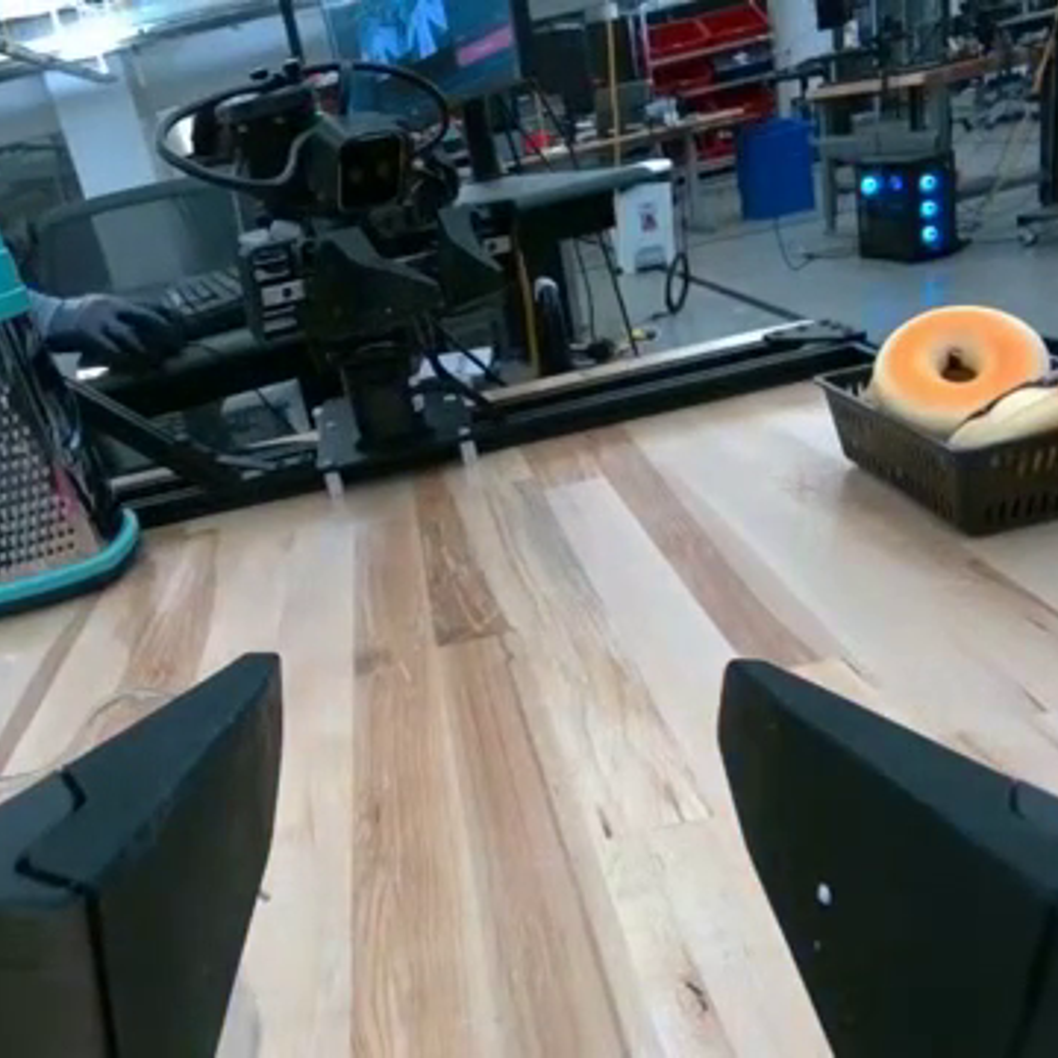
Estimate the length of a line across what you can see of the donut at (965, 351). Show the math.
True size ≈ 7.9 cm
Opposite edges: (883, 406), (1017, 321)
Apparent size = √((1017 - 883)² + (406 - 321)²) = 159 px
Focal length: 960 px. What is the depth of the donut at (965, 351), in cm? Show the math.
Distance from the camera = focal length · true size / apparent size = 960 · 7.9 / 159 = 47.7 cm
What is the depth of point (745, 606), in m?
0.463
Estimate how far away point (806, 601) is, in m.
0.457
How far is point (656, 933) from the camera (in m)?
0.297
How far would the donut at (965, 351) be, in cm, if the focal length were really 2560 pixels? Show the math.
Distance from the camera = focal length · true size / apparent size = 2560 · 7.9 / 159 = 127.2 cm
